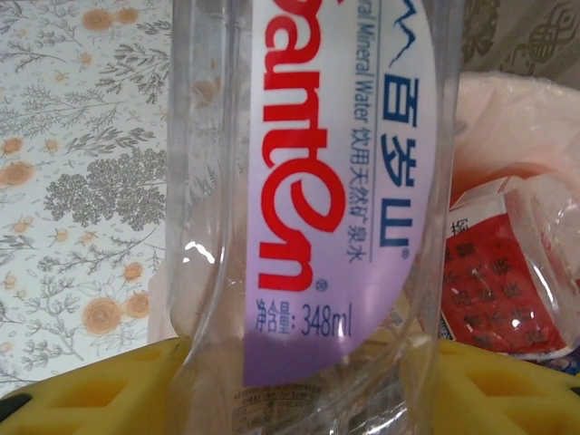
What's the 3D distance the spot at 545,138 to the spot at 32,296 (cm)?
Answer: around 47.9 cm
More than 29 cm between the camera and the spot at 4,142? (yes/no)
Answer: yes
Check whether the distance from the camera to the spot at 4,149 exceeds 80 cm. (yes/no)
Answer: no
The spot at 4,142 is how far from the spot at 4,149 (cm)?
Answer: around 0.9 cm
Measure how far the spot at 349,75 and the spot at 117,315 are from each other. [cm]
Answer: around 40.3 cm
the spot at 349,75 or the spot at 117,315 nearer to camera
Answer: the spot at 349,75
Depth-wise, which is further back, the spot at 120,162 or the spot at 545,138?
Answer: the spot at 120,162
